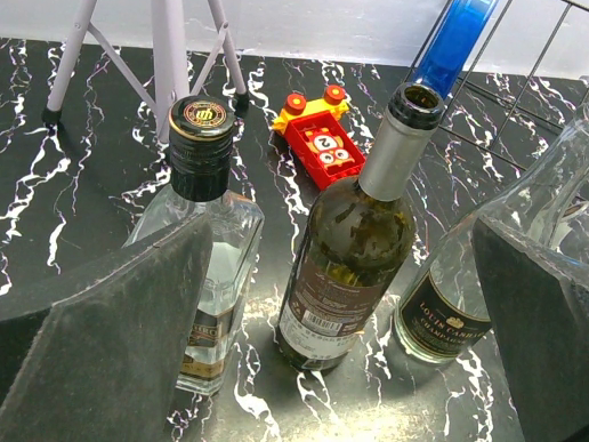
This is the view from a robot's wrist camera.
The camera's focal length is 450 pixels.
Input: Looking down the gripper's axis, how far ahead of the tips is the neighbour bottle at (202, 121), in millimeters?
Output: 67 millimeters or so.
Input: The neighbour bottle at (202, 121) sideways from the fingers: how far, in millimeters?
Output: 65 millimeters left to line up with the neighbour bottle at (202, 121).
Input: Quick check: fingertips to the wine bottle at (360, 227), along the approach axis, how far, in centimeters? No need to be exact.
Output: Around 7 centimeters forward.
